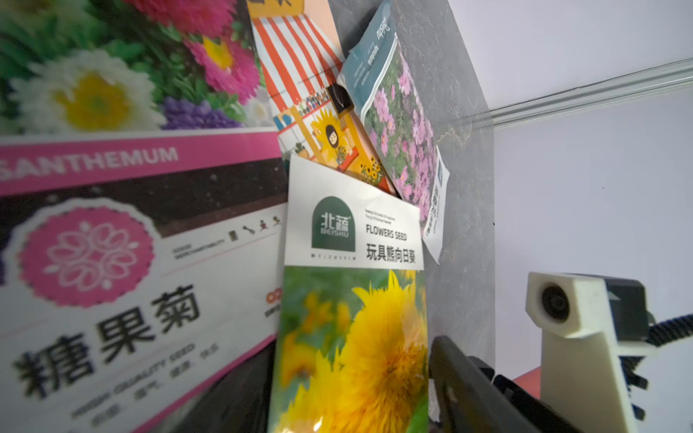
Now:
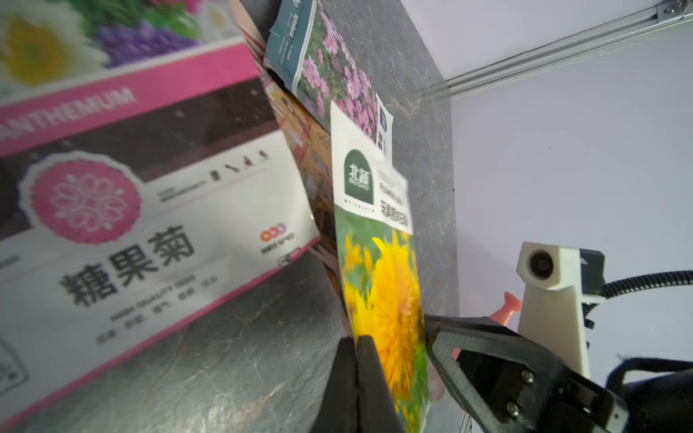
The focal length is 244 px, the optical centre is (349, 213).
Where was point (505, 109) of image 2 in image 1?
[554, 143]
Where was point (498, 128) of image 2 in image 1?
[545, 163]
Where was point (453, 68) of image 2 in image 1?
[497, 99]
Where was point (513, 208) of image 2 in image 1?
[560, 249]
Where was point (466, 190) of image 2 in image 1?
[507, 225]
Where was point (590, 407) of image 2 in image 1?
out of view
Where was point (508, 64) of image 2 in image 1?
[558, 98]
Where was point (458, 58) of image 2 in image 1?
[506, 90]
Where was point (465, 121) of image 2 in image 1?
[508, 153]
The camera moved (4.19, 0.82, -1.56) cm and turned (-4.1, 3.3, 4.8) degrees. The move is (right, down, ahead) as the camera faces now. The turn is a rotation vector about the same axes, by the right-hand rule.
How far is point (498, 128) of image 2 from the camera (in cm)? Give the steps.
In image 1: (545, 163)
Lens distortion: small
With the camera's turn undone = (545, 163) rotated by (4.1, -3.3, -4.8) degrees = (521, 132)
Shift in x = 521 - 498 = 23 px
Pixels from centre = 521 - 349 = 172 px
Depth = (focal length * move right - pixels from centre * move ahead) / shift = (244 * 4.19 - 172 * (-1.56)) / 23 = (1022.36 - (-268.32)) / 23 = 1290.68 / 23 = 56.1 cm
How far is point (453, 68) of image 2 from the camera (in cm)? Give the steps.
In image 1: (497, 99)
Lens distortion: small, but non-square pixels can throw off triangulation
Depth by eye: about 55.9 cm
